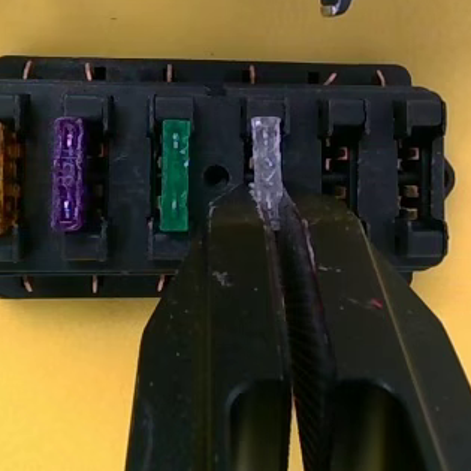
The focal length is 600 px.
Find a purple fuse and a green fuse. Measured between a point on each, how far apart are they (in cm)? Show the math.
Purple fuse: pixel (71, 130), depth: about 10.4 cm
Green fuse: pixel (177, 130), depth: about 10.6 cm
Difference in the image plane: about 1.8 cm
Depth difference = 10.6 - 10.4 = 0.2 cm
Total distance = sqrt(difference in the image plane^2 + depth difference^2) = sqrt(1.8^2 + 0.2^2) = 1.8 cm
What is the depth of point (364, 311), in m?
0.064
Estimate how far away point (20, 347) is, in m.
0.132
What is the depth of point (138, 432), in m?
0.056
